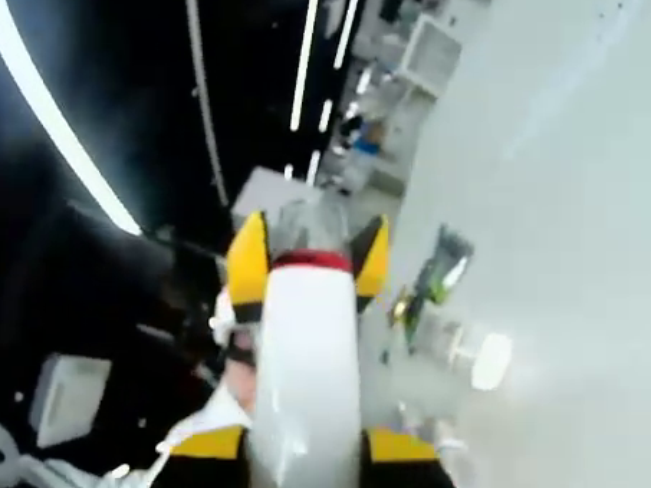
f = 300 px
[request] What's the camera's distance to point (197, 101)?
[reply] Roughly 9.6 feet
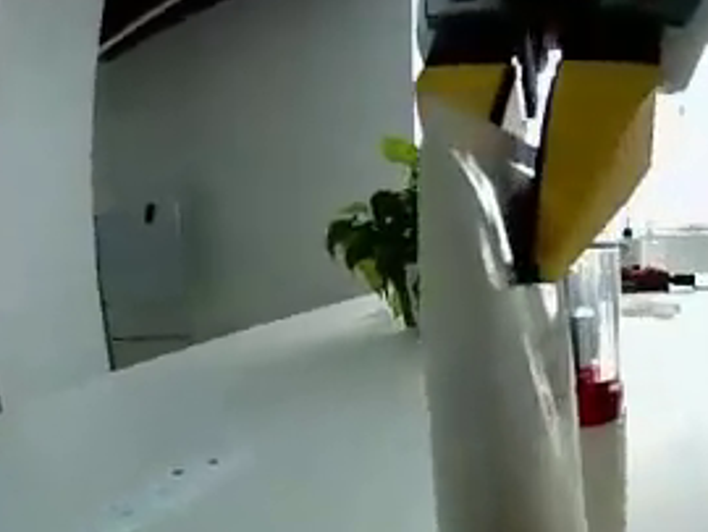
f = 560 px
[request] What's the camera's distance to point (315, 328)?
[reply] Roughly 3.9 feet
